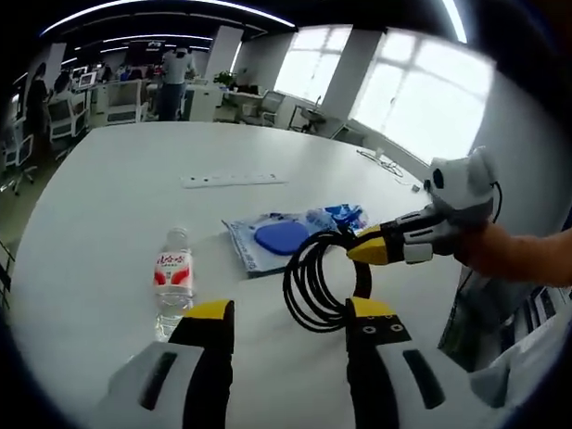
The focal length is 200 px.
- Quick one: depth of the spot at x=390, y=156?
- It's 217.9 centimeters away.
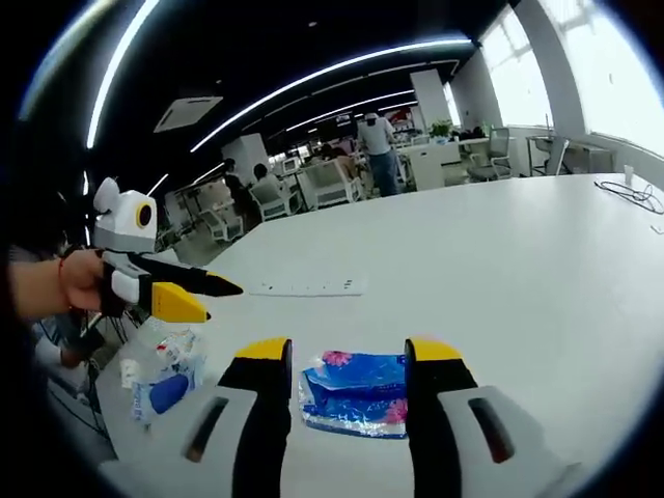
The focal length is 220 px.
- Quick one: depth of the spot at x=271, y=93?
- It's 338.6 centimeters away.
